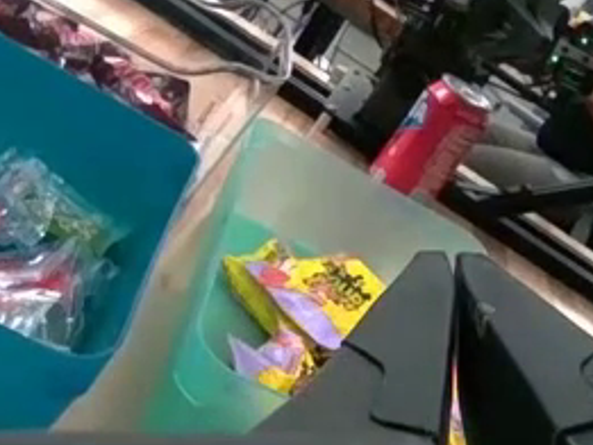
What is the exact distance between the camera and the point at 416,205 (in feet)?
1.678

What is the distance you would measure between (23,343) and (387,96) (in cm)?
54.8

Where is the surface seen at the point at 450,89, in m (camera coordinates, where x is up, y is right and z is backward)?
(0.116, 0.136, -0.627)

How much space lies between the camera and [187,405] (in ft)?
0.948

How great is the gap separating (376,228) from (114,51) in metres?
0.215

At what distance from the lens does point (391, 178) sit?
66.1cm

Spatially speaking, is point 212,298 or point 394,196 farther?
point 394,196

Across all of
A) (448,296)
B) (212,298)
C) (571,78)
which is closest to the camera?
(448,296)

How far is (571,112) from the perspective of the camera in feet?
6.695

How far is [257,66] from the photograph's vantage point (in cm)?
75.7

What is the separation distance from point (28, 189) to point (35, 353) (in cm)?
16.1

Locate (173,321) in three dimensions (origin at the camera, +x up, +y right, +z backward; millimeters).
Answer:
(-48, -59, -383)

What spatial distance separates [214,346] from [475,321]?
311mm

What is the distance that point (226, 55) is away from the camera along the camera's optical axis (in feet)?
2.455

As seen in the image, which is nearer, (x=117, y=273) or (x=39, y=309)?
(x=39, y=309)

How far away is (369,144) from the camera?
29.12 inches

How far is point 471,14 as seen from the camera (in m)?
0.548

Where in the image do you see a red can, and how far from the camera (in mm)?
(432, 137), 634 mm
